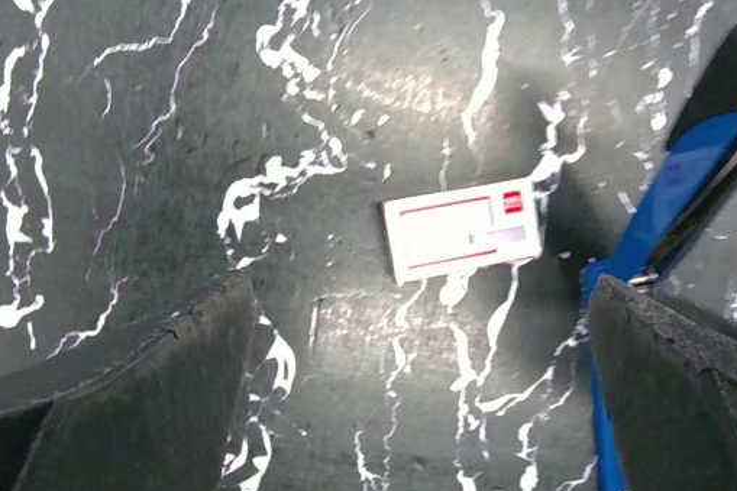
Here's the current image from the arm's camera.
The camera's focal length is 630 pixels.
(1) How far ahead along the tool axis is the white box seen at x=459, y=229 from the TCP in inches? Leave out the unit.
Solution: 3.7
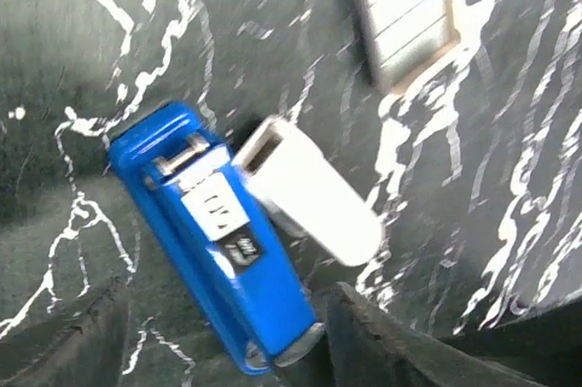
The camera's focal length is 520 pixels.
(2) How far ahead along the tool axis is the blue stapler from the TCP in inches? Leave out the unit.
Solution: 1.0
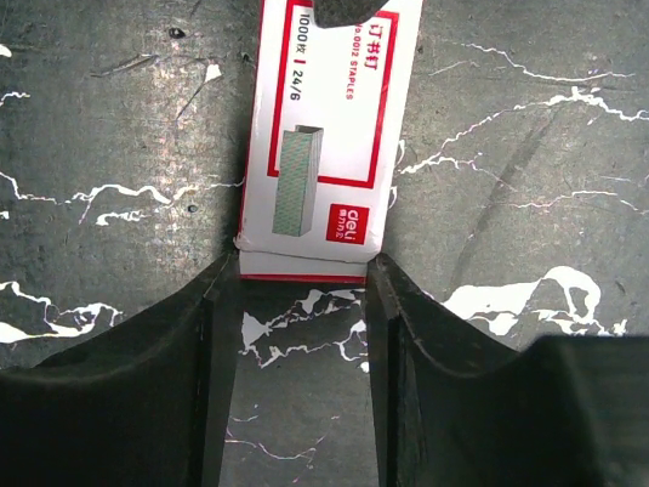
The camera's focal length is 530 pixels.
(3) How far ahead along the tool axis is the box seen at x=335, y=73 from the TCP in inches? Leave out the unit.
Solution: 1.0
